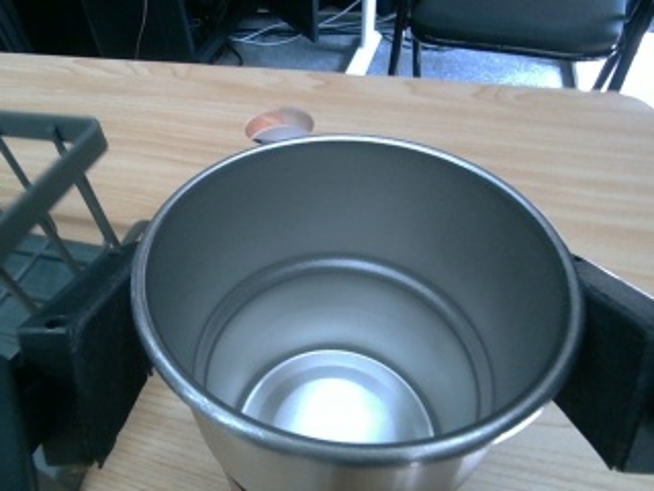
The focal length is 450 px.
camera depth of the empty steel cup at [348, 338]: 132 mm.
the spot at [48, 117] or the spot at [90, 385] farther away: The spot at [48, 117].
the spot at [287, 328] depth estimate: 127 mm.
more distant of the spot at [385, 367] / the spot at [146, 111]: The spot at [146, 111].
